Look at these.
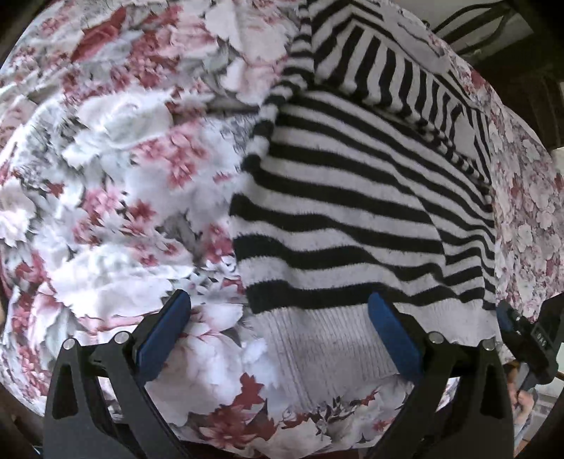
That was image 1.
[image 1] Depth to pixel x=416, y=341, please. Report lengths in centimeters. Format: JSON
{"value_cm": 6.5}
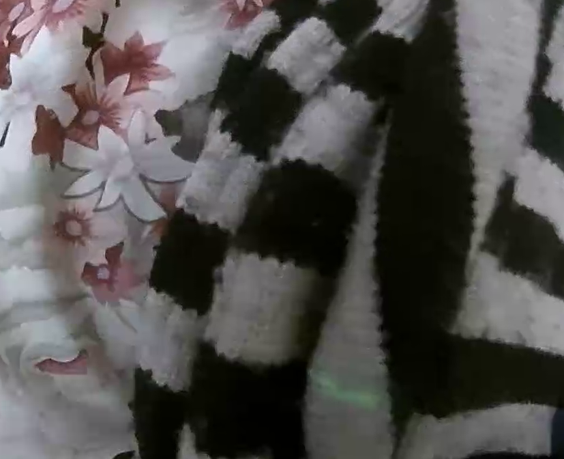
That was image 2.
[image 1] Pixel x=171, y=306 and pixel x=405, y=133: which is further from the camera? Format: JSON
{"value": "pixel x=405, y=133"}
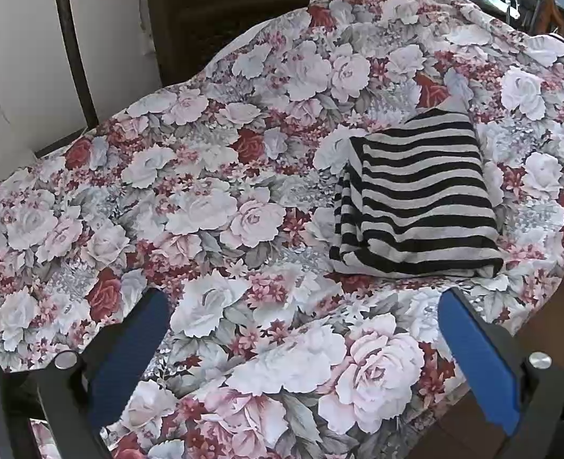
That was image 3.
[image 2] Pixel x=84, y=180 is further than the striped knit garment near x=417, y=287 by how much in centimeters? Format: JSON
{"value_cm": 3.1}
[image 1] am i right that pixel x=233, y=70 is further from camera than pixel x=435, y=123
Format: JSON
{"value": false}
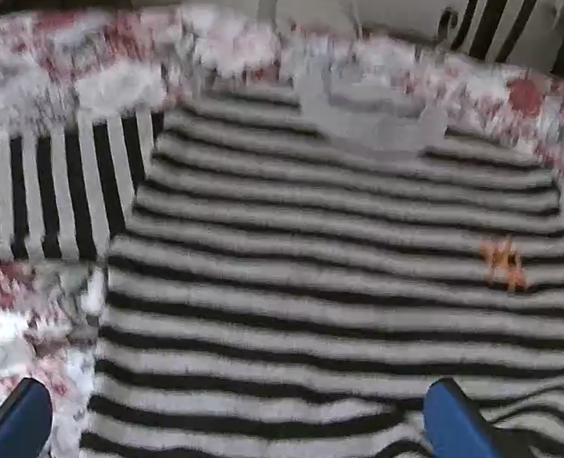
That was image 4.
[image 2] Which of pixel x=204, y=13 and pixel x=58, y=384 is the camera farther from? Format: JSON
{"value": "pixel x=204, y=13"}
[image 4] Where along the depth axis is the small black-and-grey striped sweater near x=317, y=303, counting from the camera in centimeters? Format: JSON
{"value_cm": 32.8}
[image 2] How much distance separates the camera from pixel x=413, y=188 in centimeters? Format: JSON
{"value_cm": 9.7}
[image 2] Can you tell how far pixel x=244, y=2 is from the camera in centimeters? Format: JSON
{"value_cm": 14.0}
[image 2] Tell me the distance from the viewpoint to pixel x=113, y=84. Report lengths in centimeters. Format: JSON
{"value_cm": 12.9}
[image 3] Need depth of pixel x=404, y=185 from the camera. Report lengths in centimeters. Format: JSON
{"value_cm": 37.6}
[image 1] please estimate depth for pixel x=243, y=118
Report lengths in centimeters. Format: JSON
{"value_cm": 18.0}
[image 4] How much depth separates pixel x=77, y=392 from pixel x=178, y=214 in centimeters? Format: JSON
{"value_cm": 9.1}
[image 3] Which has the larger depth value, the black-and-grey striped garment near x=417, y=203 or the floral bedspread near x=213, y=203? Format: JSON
{"value": "floral bedspread"}
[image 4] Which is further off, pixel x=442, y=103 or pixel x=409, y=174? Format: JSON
{"value": "pixel x=442, y=103"}
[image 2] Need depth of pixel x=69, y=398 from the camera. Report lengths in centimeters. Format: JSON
{"value_cm": 11.7}
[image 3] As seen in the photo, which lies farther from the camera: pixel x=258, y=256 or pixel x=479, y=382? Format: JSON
{"value": "pixel x=258, y=256"}
